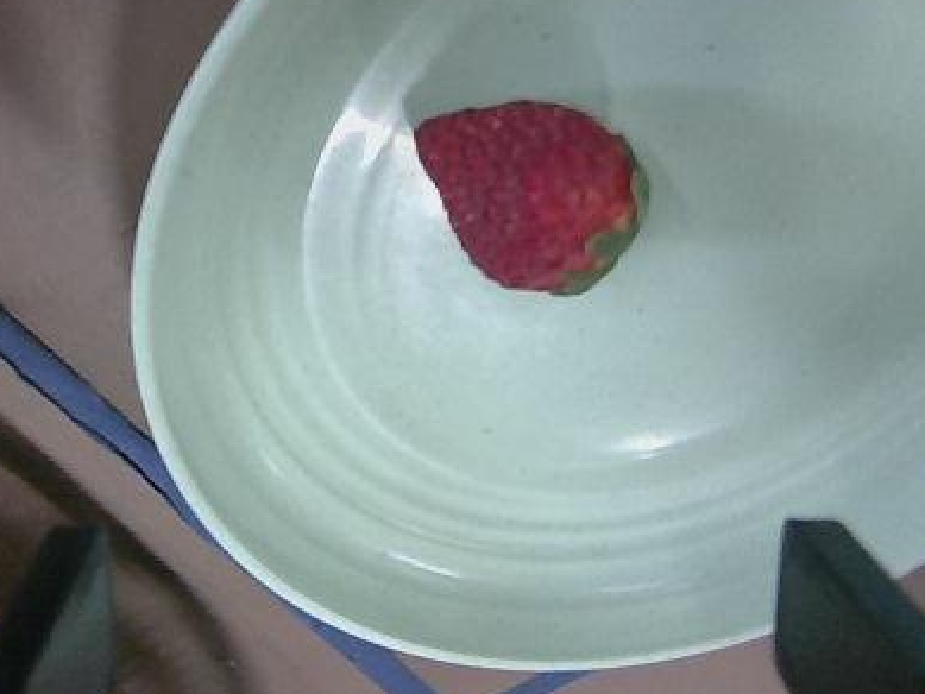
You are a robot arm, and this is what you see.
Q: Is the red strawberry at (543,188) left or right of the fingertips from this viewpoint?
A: Right
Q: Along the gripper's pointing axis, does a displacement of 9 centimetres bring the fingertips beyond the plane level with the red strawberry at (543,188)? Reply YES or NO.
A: YES
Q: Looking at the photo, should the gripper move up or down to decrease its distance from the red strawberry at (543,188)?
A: Up
